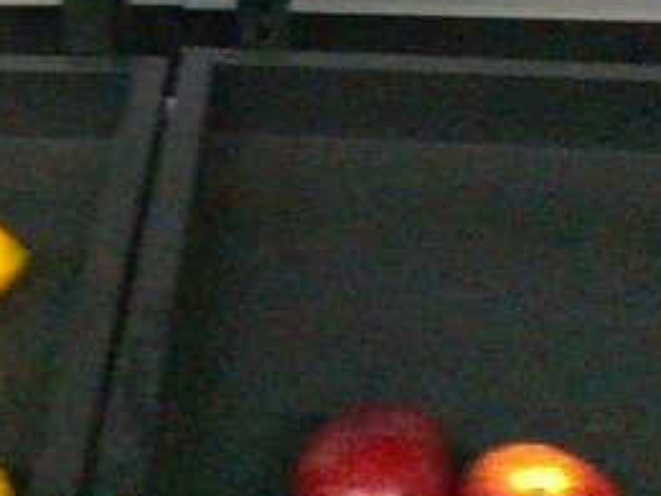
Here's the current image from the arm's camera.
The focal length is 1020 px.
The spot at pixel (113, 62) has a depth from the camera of 85.0 cm.
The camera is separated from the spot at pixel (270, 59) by 85.0 cm.
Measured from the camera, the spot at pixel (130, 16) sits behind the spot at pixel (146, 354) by 32.4 cm.
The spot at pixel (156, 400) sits 56.2 cm from the camera.
